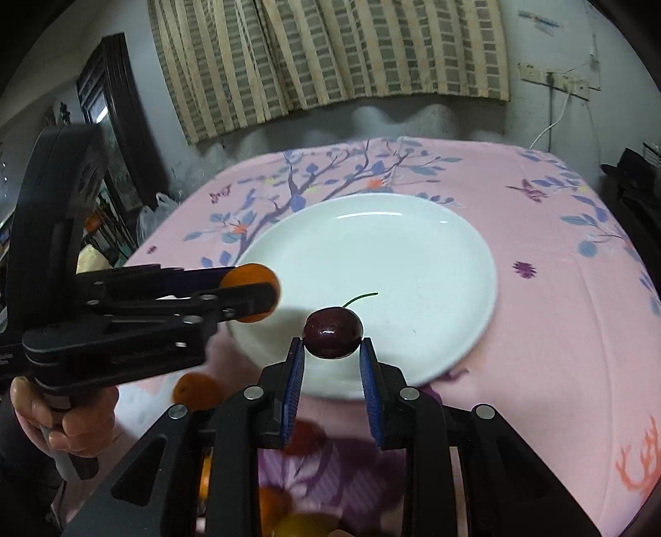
depth reading for the point at (399, 457) ... 13.5 centimeters
the point at (519, 394) ↔ the point at (196, 125) distance ... 142.1 centimeters
distance camera to the point at (397, 452) ... 13.7 centimeters
the point at (399, 457) to the point at (293, 451) straight line ... 7.0 centimeters
the point at (347, 183) depth ... 39.4 centimeters
viewer distance to the point at (519, 394) ... 13.5 centimeters
distance from the point at (347, 183) to the point at (397, 452) ... 37.6 centimeters
further back: the point at (293, 451) or the point at (196, 125) ... the point at (196, 125)
